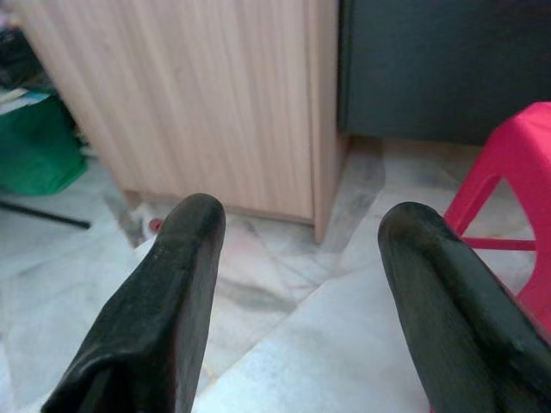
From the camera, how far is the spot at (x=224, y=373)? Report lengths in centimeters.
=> 66.7 cm
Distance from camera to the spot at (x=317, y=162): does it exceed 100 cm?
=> nope
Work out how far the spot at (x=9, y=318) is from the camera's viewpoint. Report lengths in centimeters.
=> 80.7 cm
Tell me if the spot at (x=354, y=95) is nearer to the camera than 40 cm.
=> nope
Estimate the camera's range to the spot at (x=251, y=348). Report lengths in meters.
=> 0.699 m
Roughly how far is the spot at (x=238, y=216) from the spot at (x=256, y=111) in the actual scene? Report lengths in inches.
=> 15.0 in
